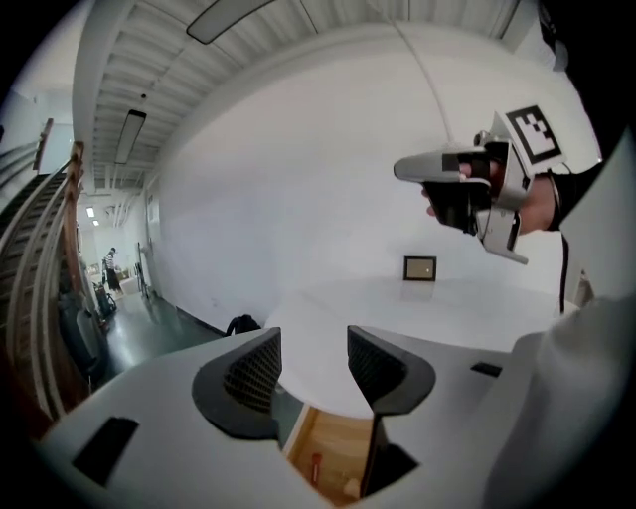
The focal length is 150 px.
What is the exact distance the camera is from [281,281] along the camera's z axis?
0.874 meters

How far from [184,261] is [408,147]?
2.087 m

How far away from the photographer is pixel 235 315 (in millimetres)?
1116

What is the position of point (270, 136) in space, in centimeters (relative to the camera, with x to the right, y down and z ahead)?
(-26.1, -70.4, 73.9)

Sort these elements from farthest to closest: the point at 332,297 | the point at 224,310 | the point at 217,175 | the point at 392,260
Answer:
1. the point at 224,310
2. the point at 217,175
3. the point at 392,260
4. the point at 332,297

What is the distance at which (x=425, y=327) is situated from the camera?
12.95 inches

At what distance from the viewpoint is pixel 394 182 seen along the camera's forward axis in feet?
1.886

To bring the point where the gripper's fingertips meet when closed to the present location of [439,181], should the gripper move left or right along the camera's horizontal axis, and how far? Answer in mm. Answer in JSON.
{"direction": "right", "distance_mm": 126}

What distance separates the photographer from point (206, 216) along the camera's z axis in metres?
1.057

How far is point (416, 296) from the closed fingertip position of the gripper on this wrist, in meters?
0.530

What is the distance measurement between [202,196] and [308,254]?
1.079 metres

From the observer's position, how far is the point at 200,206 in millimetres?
1074

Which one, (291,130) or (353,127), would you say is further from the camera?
(291,130)

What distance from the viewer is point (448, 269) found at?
547mm

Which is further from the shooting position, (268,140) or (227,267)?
(227,267)

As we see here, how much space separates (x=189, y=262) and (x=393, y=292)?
5.808ft

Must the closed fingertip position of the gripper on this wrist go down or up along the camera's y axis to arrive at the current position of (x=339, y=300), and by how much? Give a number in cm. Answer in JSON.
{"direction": "down", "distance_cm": 11.5}

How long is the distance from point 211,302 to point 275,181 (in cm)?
124.9

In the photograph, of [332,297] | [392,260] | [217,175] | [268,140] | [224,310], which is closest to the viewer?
[332,297]

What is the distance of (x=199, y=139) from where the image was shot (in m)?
0.988

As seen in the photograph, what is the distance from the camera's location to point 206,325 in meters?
1.375

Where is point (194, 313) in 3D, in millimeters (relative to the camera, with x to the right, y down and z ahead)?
(-1455, 716, 1454)

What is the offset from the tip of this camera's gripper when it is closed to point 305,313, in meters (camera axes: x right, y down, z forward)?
(-0.037, 0.137, 0.352)

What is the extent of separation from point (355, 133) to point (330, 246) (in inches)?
22.26

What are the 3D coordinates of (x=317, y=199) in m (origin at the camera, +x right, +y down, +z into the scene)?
(0.014, -0.274, 0.714)

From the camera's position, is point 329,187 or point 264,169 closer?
point 329,187

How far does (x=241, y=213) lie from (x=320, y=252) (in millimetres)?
584
